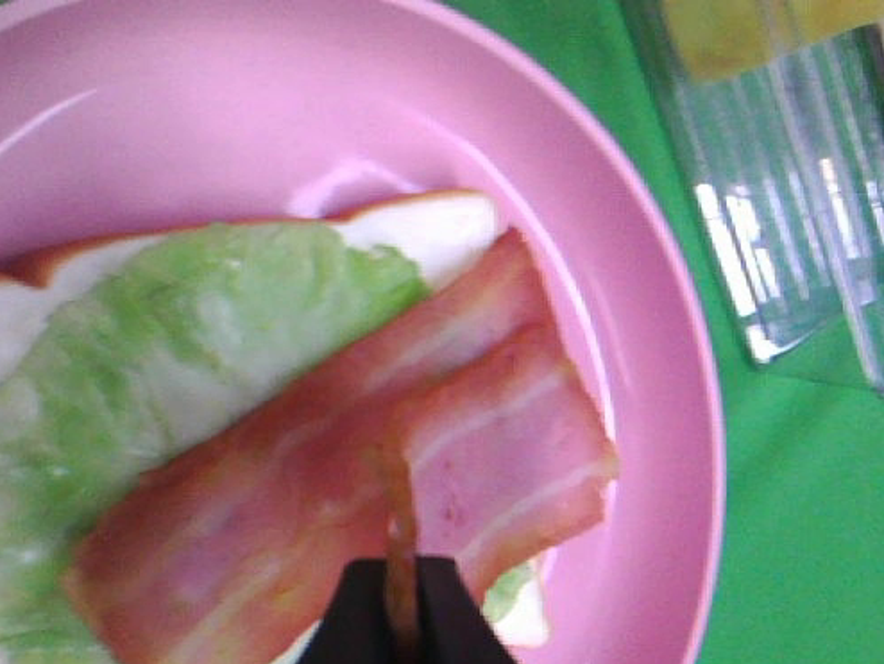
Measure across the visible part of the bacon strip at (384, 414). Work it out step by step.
Actual span ≈ 11.8 cm
Edges: (111, 651), (539, 281)
Apparent span = √((539 − 111)² + (651 − 281)²) = 566 px
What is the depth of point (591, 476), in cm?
19.9
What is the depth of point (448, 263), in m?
0.19
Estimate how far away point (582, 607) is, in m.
0.23
